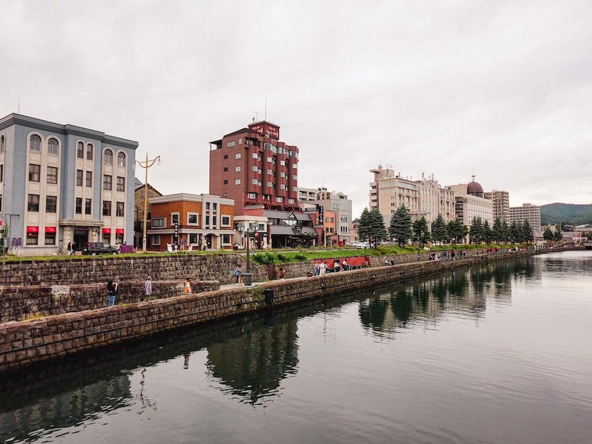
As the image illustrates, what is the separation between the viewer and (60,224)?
50.2 m

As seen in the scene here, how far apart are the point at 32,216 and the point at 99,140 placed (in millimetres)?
14004

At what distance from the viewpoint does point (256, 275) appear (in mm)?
46538

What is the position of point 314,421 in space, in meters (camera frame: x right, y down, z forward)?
(0.76, 8.04, 14.83)

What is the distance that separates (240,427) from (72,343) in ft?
44.4

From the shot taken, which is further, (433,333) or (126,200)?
(126,200)

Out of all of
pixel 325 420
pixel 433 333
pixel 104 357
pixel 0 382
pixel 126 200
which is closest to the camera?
pixel 325 420

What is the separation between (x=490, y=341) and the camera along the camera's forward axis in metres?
25.6

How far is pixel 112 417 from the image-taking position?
15577 millimetres

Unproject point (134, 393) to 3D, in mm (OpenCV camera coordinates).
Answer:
(-7718, 8252, 17867)

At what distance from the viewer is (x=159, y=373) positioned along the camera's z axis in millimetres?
20441

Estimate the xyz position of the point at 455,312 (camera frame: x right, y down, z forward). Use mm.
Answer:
(16121, 9187, 37062)

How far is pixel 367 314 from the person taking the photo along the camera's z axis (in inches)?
1462

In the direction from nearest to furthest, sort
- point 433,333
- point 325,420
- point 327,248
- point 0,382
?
1. point 325,420
2. point 0,382
3. point 433,333
4. point 327,248

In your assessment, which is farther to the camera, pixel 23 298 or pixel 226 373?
pixel 23 298

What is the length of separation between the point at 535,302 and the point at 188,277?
3959 cm

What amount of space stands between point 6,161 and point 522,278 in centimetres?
8258

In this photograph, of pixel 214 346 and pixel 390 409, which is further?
pixel 214 346

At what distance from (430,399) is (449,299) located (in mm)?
32558

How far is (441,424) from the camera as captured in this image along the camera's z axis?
14.3 metres

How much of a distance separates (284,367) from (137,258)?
2204 cm

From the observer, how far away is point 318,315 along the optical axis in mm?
36519

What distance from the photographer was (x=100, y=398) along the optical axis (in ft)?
57.3
